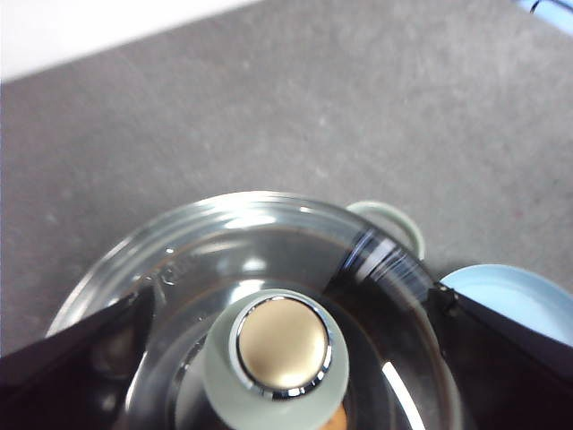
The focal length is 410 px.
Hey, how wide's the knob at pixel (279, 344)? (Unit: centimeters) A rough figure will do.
For the knob at pixel (279, 344), the width is 4 centimeters.
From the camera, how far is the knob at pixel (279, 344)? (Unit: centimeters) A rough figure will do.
The knob at pixel (279, 344) lies at roughly 18 centimeters from the camera.
